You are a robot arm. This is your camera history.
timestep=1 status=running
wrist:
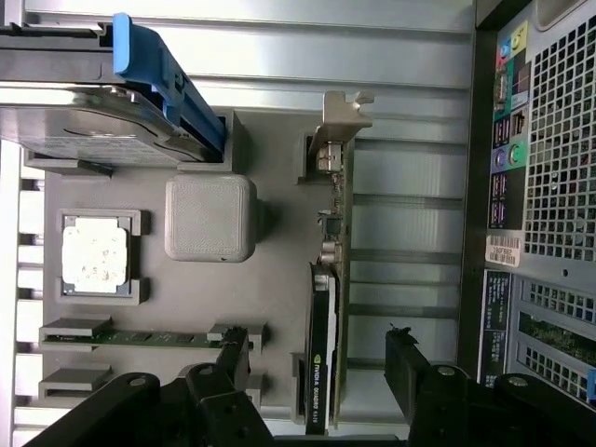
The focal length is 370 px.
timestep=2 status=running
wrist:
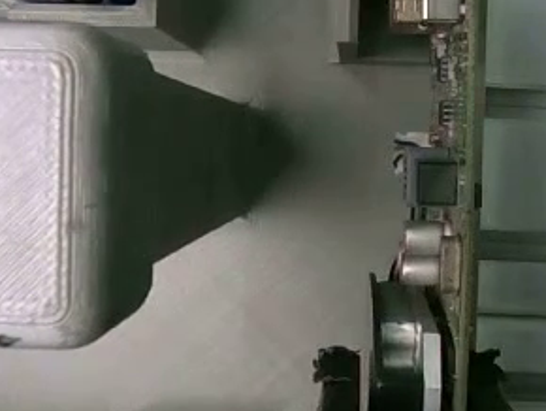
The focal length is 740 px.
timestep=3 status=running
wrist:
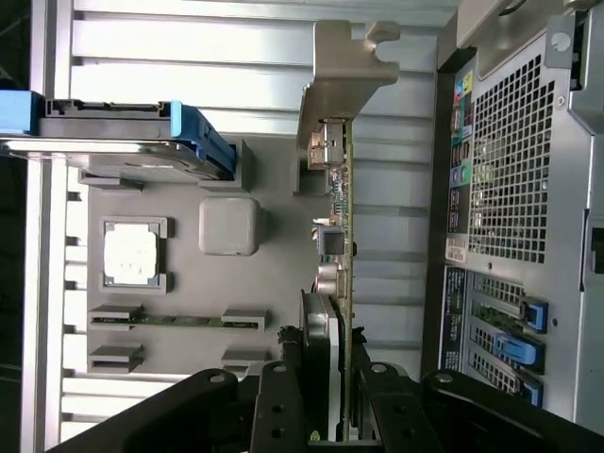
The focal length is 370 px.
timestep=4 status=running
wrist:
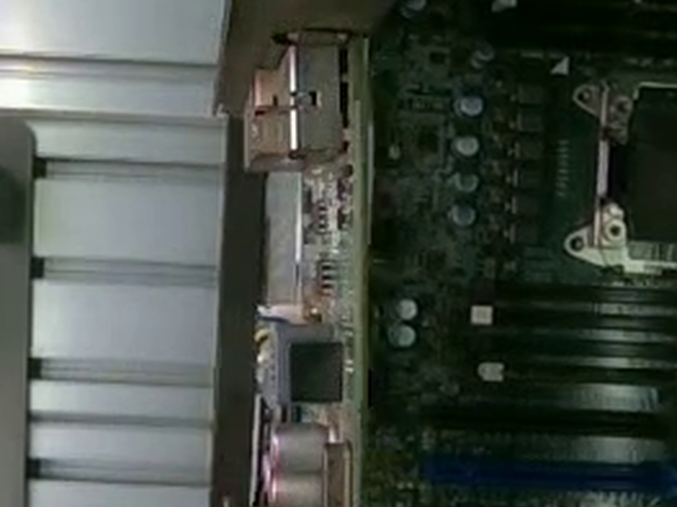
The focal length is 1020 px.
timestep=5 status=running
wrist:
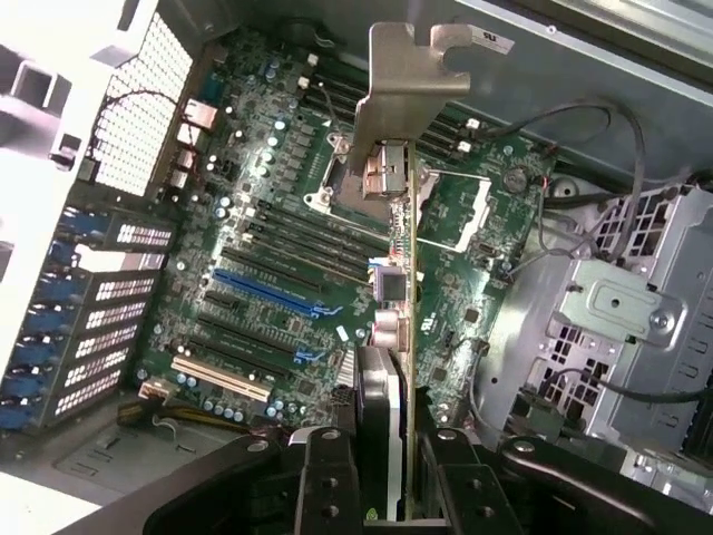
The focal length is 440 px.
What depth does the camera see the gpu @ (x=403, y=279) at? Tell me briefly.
The depth at the gpu @ (x=403, y=279) is 136 mm.
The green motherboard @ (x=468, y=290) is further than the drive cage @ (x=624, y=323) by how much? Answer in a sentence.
With the drive cage @ (x=624, y=323) set to zero depth, the green motherboard @ (x=468, y=290) sits at 75 mm.
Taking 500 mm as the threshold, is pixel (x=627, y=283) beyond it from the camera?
No
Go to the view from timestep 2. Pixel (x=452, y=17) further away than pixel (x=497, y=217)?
No
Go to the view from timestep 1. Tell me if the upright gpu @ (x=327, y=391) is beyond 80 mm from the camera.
Yes
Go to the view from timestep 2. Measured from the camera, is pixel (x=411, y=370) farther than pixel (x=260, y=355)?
No
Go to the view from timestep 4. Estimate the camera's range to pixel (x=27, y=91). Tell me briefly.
The camera is separated from pixel (x=27, y=91) by 396 mm.
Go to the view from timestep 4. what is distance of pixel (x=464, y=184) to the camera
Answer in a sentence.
Seen from the camera, pixel (x=464, y=184) lies at a depth of 386 mm.
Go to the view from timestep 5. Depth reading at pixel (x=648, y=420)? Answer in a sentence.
The estimated depth of pixel (x=648, y=420) from the camera is 318 mm.
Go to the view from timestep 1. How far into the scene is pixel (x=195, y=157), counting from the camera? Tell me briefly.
Along the camera's viewing axis, pixel (x=195, y=157) is 209 mm out.
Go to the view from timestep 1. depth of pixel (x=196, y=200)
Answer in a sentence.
Relative to the camera, pixel (x=196, y=200) sits at a depth of 118 mm.
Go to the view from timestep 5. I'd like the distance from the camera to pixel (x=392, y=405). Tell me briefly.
The depth at pixel (x=392, y=405) is 122 mm.
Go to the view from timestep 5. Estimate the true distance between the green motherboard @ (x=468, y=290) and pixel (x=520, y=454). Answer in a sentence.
Taking depth into account, the green motherboard @ (x=468, y=290) and pixel (x=520, y=454) are 294 mm apart.
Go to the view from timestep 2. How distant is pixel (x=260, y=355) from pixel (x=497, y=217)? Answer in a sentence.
The actual distance between pixel (x=497, y=217) and pixel (x=260, y=355) is close to 76 mm.
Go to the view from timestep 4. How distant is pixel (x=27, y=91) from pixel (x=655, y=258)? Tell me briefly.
As the crow flies, pixel (x=655, y=258) to pixel (x=27, y=91) is 251 mm.
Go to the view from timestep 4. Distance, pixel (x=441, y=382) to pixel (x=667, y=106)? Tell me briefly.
The distance of pixel (x=441, y=382) from pixel (x=667, y=106) is about 135 mm.
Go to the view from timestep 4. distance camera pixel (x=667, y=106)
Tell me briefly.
The depth at pixel (x=667, y=106) is 404 mm.
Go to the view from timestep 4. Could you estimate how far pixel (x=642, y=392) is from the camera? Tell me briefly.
Pixel (x=642, y=392) lies at roughly 396 mm from the camera.
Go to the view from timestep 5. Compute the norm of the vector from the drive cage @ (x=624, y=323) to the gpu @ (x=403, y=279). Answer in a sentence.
The vector from the drive cage @ (x=624, y=323) to the gpu @ (x=403, y=279) has a length of 251 mm.
